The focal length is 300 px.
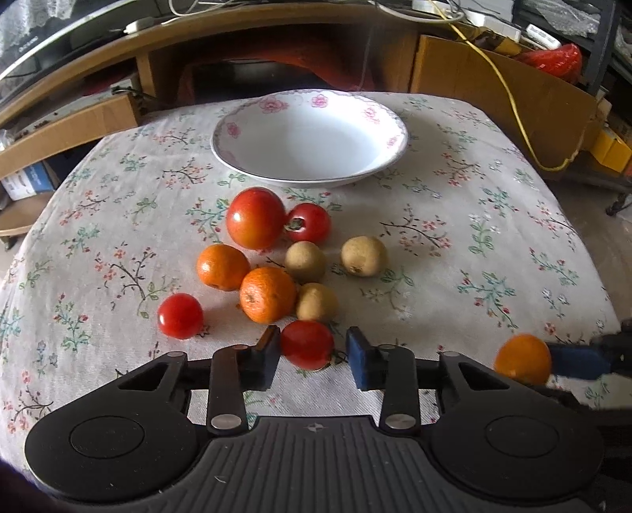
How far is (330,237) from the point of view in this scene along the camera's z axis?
0.717 feet

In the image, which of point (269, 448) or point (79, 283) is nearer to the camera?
point (269, 448)

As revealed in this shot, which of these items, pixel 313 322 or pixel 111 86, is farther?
pixel 111 86

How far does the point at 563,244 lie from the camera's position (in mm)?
204

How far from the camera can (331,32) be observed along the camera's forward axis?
44.1 cm

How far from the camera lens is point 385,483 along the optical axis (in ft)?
0.141

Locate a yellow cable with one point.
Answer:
[513,107]

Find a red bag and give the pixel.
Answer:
[553,58]

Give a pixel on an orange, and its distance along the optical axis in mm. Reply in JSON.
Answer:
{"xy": [522, 359], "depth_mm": 108}

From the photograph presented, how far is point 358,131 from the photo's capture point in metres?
0.291

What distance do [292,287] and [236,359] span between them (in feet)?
0.255

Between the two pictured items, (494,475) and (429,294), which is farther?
(429,294)

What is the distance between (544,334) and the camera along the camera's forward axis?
0.529ft

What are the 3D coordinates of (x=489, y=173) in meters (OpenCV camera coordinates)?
(0.186, -0.100, 0.264)

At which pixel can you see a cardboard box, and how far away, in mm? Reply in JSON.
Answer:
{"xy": [493, 91], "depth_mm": 353}

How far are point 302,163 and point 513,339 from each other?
221mm

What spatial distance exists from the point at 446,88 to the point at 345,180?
324mm

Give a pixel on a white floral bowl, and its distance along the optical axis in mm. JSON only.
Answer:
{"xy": [277, 103], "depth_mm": 304}

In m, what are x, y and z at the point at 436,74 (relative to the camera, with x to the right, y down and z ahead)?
(0.183, -0.290, 0.349)

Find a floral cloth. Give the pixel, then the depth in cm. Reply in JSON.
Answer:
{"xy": [455, 220], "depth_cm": 22.8}

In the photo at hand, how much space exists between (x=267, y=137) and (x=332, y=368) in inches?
9.36

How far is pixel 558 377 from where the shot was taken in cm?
14.2

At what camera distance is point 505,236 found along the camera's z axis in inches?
8.49
